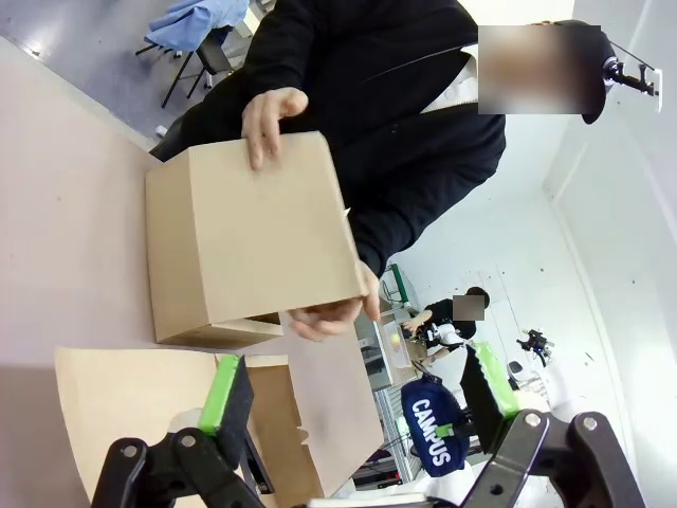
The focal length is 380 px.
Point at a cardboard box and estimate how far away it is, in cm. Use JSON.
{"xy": [245, 242], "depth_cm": 46.1}
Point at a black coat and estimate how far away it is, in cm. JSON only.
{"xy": [407, 164], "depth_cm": 69.8}
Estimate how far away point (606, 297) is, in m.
2.850
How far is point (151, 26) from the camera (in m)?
1.674
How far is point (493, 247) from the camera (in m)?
3.609
